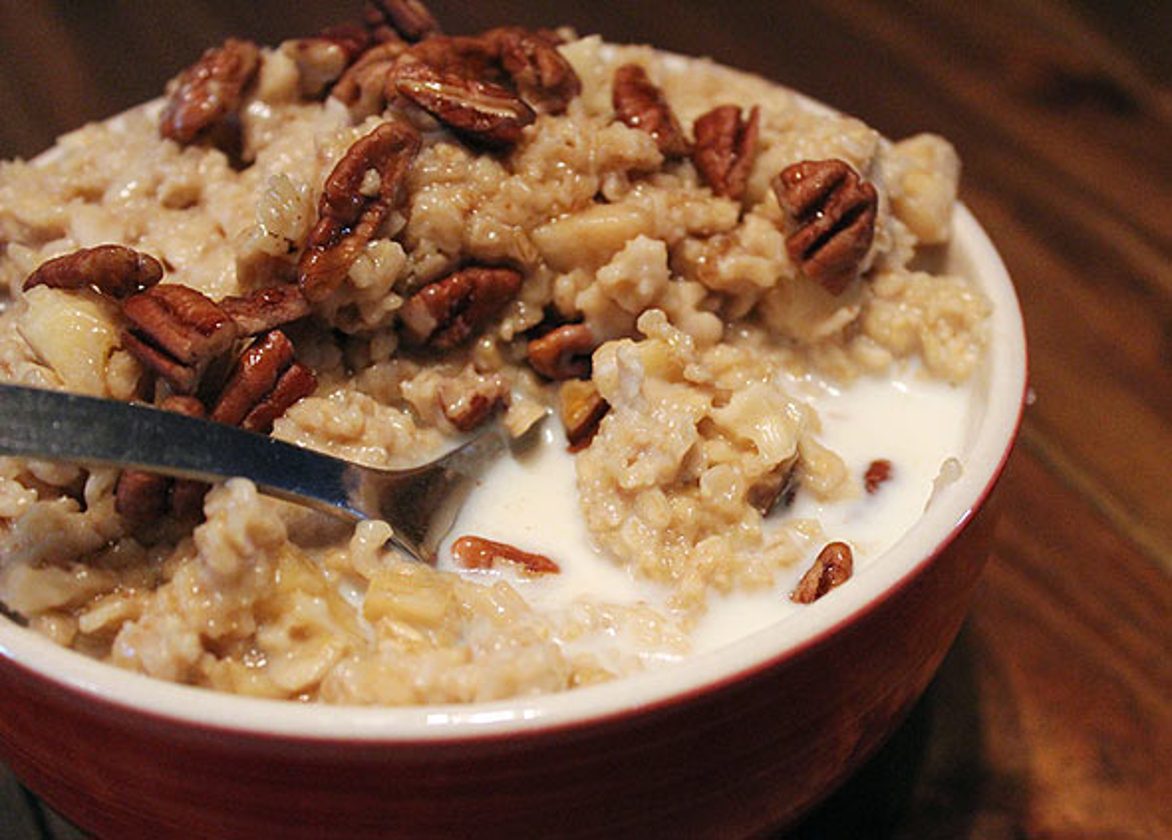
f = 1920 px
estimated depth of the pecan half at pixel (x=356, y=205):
27 centimeters
